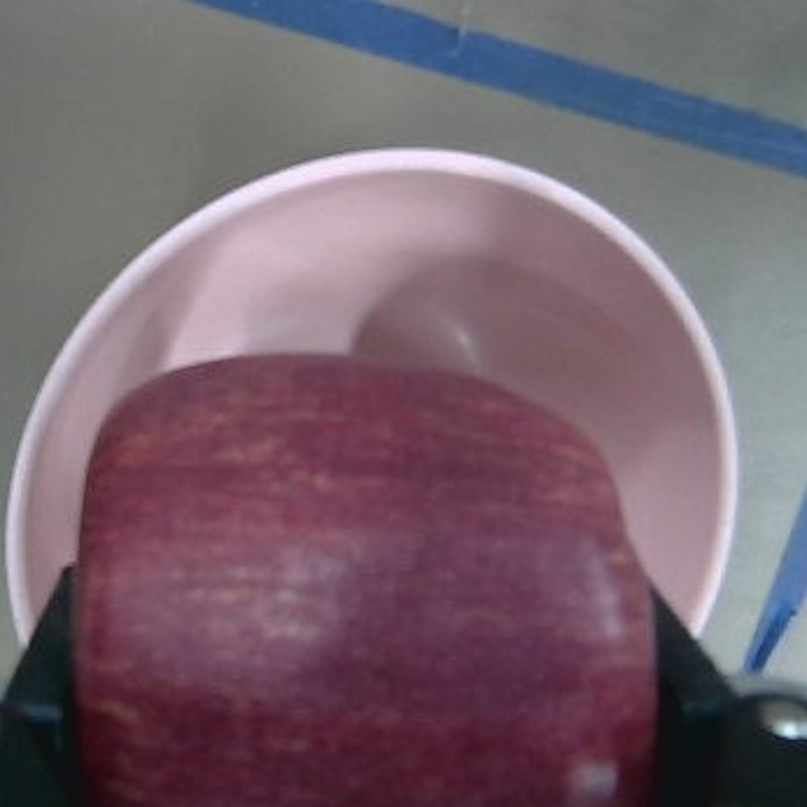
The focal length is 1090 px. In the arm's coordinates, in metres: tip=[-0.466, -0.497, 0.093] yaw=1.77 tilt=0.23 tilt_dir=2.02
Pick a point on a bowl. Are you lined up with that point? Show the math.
Bowl: at (437, 248)
Spot straight below the gripper: (347, 622)
Error right in the picture ≈ 0.038 m
Error up in the picture ≈ 0.051 m
Picture right, in the arm's axes = (cos(yaw), sin(yaw)) = (cos(1.77), sin(1.77)) = (-0.198, 0.980)
Picture up, in the arm's axes = (-sin(yaw), cos(yaw)) = (-0.980, -0.198)
Move = error right × picture right + error up × picture up = 0.038 × (-0.198, 0.980) + 0.051 × (-0.980, -0.198) = (-0.058, 0.027) m
New position = tip + move = (-0.466, -0.497) + (-0.058, 0.027) = (-0.524, -0.470) m
Distance to move = √((-0.058)² + 0.027²) = 0.064 m
Lined up (within 0.02 m)? 0.064 ≥ 0.02, so no
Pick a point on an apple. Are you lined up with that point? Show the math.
Apple: at (367, 619)
Spot straight below the gripper: (347, 622)
Error right in the picture ≈ -0.007 m
Error up in the picture ≈ 0.015 m
Picture right, in the arm's axes = (cos(yaw), sin(yaw)) = (cos(1.77), sin(1.77)) = (-0.198, 0.980)
Picture up, in the arm's axes = (-sin(yaw), cos(yaw)) = (-0.980, -0.198)
Move = error right × picture right + error up × picture up = -0.007 × (-0.198, 0.980) + 0.015 × (-0.980, -0.198) = (-0.013, -0.010) m
New position = tip + move = (-0.466, -0.497) + (-0.013, -0.010) = (-0.479, -0.507) m
Distance to move = √((-0.013)² + (-0.010)²) = 0.016 m
Lined up (within 0.02 m)? 0.016 < 0.02, so yes
